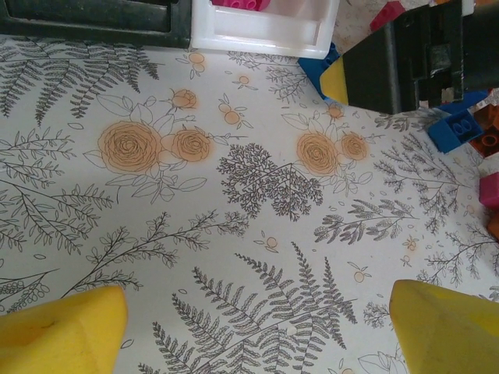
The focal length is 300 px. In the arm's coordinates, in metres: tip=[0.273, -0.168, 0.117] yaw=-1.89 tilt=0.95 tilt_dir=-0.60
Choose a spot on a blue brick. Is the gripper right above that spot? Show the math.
Blue brick: at (470, 100)
Where the gripper would land: (197, 314)
Offset right in the image ≈ 0.276 m
Offset up in the image ≈ 0.214 m
Image right, in the arm's axes = (cos(yaw), sin(yaw)) = (cos(-1.89), sin(-1.89)) = (-0.314, -0.949)
Image up, in the arm's axes = (-sin(yaw), cos(yaw)) = (0.949, -0.314)
Move = offset right × image right + offset up × image up = 0.276 × (-0.314, -0.949) + 0.214 × (0.949, -0.314) = (0.116, -0.329) m
New position = tip + move = (0.273, -0.168) + (0.116, -0.329) = (0.389, -0.497) m
Distance to move = √(0.116² + (-0.329)²) = 0.349 m
Lined up (within 0.02 m)? 0.349 ≥ 0.02, so no
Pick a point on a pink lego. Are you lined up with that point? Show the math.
Pink lego: at (486, 186)
Where the gripper would land: (197, 314)
Offset right in the image ≈ 0.286 m
Offset up in the image ≈ 0.122 m
Image right, in the arm's axes = (cos(yaw), sin(yaw)) = (cos(-1.89), sin(-1.89)) = (-0.314, -0.949)
Image up, in the arm's axes = (-sin(yaw), cos(yaw)) = (0.949, -0.314)
Move = offset right × image right + offset up × image up = 0.286 × (-0.314, -0.949) + 0.122 × (0.949, -0.314) = (0.026, -0.310) m
New position = tip + move = (0.273, -0.168) + (0.026, -0.310) = (0.299, -0.478) m
Distance to move = √(0.026² + (-0.310)²) = 0.311 m
Lined up (within 0.02 m)? 0.311 ≥ 0.02, so no
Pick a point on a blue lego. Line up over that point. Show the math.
Blue lego: at (454, 130)
Where the gripper would land: (197, 314)
Offset right in the image ≈ 0.241 m
Offset up in the image ≈ 0.170 m
Image right, in the arm's axes = (cos(yaw), sin(yaw)) = (cos(-1.89), sin(-1.89)) = (-0.314, -0.949)
Image up, in the arm's axes = (-sin(yaw), cos(yaw)) = (0.949, -0.314)
Move = offset right × image right + offset up × image up = 0.241 × (-0.314, -0.949) + 0.170 × (0.949, -0.314) = (0.086, -0.282) m
New position = tip + move = (0.273, -0.168) + (0.086, -0.282) = (0.359, -0.450) m
Distance to move = √(0.086² + (-0.282)²) = 0.295 m
Lined up already (within 0.02 m)? 0.295 ≥ 0.02, so no
